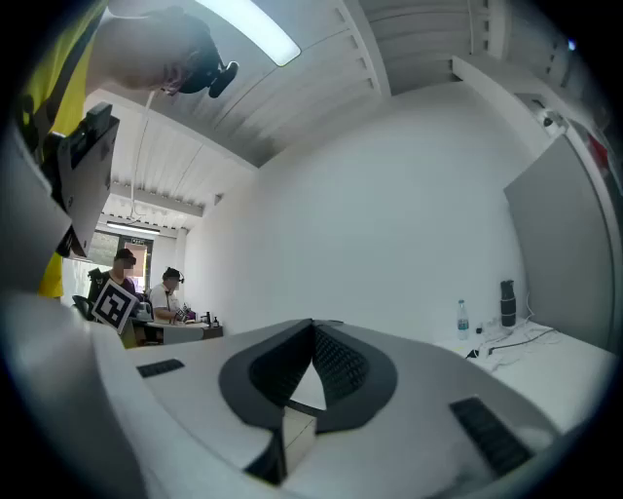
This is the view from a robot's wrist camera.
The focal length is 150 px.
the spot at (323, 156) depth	4 feet
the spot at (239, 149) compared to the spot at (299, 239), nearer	The spot at (299, 239)
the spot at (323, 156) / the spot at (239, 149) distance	4 feet
